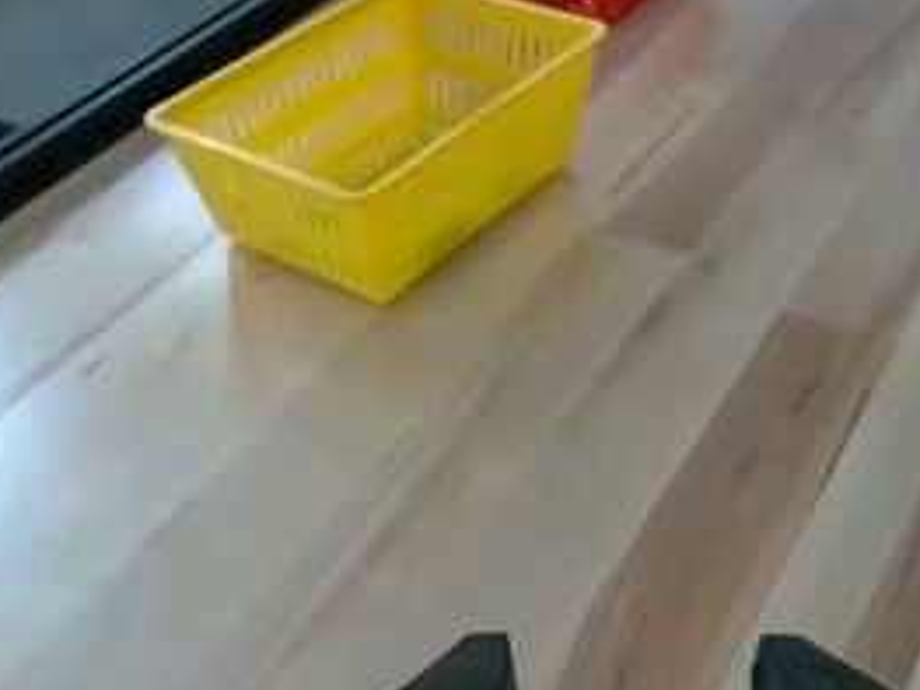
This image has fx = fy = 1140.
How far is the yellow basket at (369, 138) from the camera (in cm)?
47.0
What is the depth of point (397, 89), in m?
0.513
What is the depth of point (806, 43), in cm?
55.9
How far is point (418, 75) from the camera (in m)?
0.515
